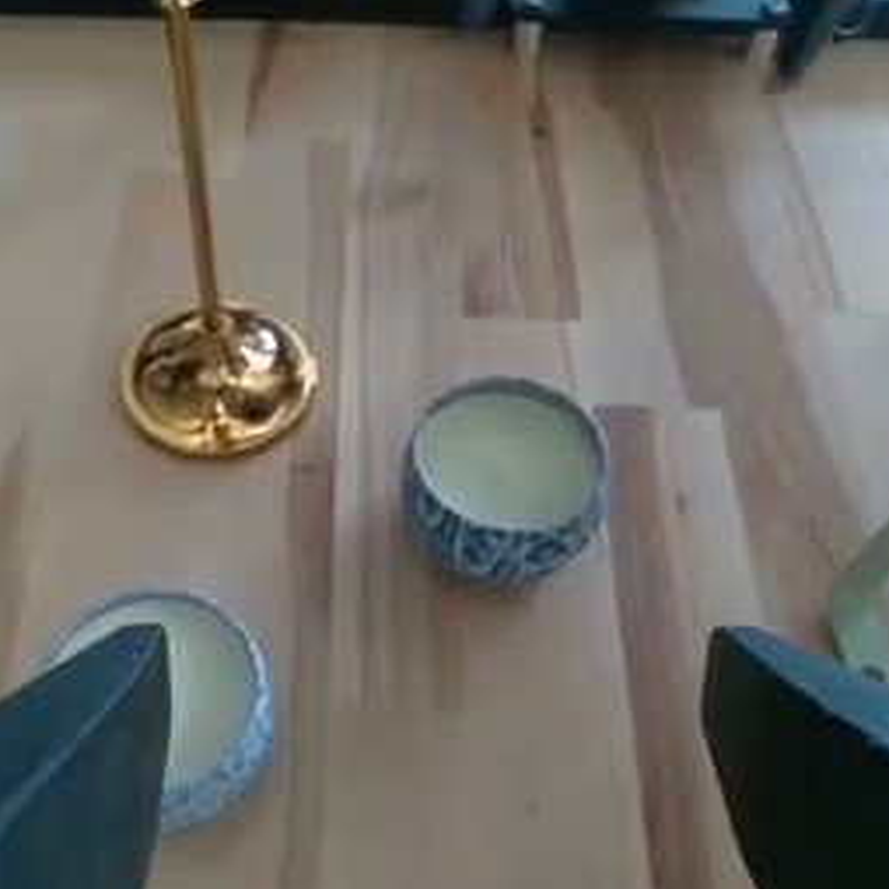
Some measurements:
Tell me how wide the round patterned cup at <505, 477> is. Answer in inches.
2.3
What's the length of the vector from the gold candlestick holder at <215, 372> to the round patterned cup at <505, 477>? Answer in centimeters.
10.7
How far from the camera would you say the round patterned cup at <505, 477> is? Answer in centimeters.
33.6
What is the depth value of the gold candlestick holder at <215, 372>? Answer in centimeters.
38.1
